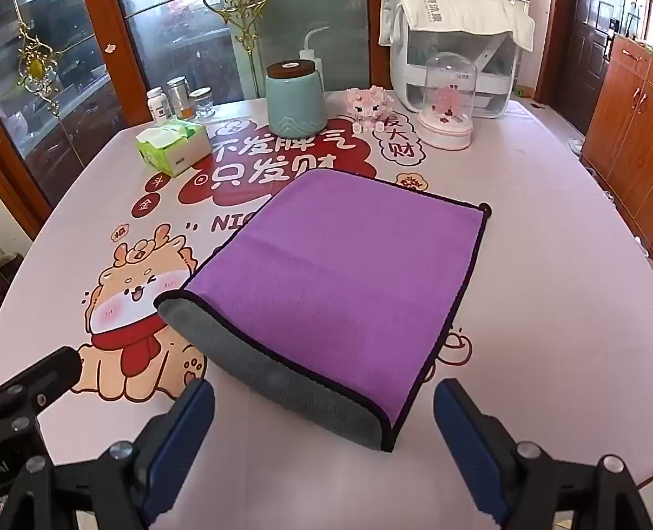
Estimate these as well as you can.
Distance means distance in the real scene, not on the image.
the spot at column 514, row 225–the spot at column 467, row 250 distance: 107 millimetres.
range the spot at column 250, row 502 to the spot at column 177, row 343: 190 millimetres.
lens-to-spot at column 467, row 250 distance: 385 millimetres.
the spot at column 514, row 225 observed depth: 416 millimetres.
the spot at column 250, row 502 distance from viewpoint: 229 millimetres.
